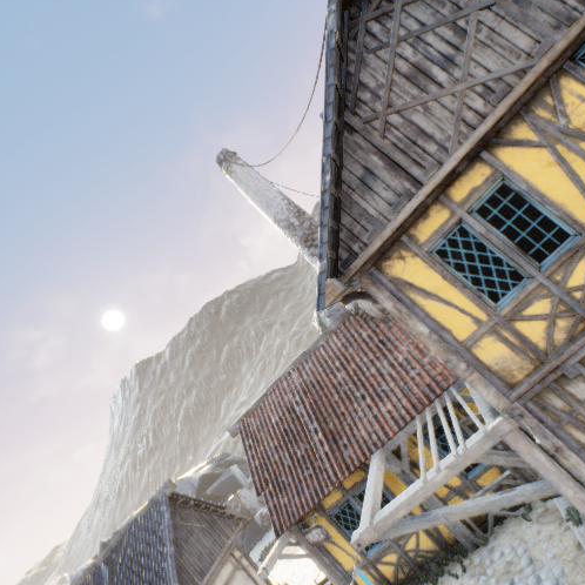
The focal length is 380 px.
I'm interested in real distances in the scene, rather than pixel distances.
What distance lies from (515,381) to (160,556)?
11719 mm

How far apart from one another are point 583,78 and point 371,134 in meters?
2.75

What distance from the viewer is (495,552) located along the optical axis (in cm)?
803

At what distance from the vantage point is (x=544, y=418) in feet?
18.1

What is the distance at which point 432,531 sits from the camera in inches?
357

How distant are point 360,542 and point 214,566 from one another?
27.9ft

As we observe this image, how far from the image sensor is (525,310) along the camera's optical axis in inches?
217

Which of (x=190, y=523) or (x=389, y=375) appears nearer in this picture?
(x=389, y=375)

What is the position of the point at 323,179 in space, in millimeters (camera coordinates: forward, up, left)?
(5267, 1582, -433)

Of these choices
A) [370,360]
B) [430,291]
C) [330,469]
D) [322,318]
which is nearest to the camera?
[430,291]

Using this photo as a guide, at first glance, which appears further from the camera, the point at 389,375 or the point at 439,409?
the point at 389,375

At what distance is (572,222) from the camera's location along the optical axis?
5251mm

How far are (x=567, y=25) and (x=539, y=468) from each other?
599 cm

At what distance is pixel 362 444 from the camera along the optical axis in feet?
30.3

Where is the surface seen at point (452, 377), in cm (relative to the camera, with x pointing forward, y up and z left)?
(834, -186, -350)

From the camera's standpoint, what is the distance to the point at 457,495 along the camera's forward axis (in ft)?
29.1

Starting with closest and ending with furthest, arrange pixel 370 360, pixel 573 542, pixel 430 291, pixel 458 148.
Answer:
pixel 458 148, pixel 430 291, pixel 573 542, pixel 370 360

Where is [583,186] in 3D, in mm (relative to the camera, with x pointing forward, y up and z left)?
(5201, 1428, -3900)

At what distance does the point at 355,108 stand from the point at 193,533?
1378 centimetres

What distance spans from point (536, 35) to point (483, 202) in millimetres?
2156

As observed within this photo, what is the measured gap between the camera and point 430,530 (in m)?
9.09

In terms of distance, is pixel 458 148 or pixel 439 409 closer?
pixel 458 148

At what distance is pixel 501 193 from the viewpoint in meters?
5.50
